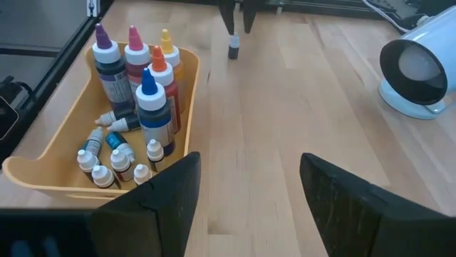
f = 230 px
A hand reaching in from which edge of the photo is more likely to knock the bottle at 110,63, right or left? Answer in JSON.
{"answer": "left"}
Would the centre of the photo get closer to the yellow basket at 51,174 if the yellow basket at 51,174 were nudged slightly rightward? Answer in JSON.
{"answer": "yes"}
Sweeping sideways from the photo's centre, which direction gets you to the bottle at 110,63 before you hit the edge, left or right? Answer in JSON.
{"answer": "left"}
